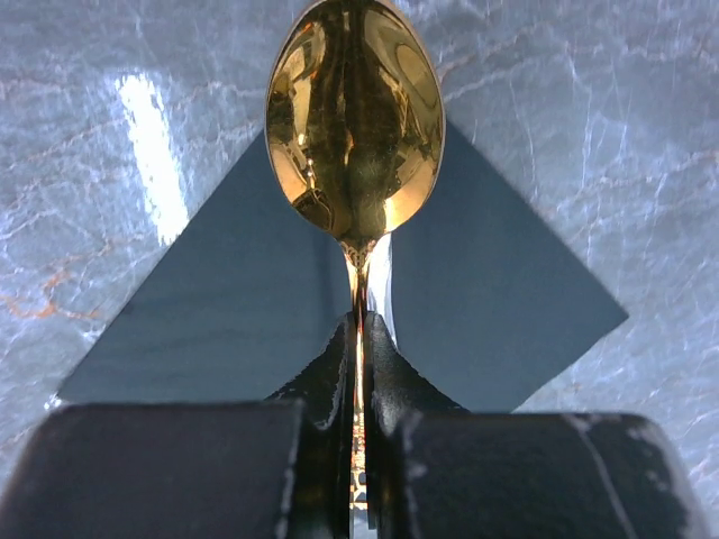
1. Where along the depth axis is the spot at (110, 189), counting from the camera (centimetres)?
It's 15.7 centimetres away.
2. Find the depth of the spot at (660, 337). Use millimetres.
The spot at (660, 337) sits about 244 millimetres away.
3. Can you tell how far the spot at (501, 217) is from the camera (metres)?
It's about 0.189 metres away.
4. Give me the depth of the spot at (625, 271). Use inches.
The depth is 8.5 inches.
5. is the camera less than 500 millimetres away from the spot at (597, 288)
yes
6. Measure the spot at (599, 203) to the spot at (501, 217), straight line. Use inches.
roughly 1.8 inches
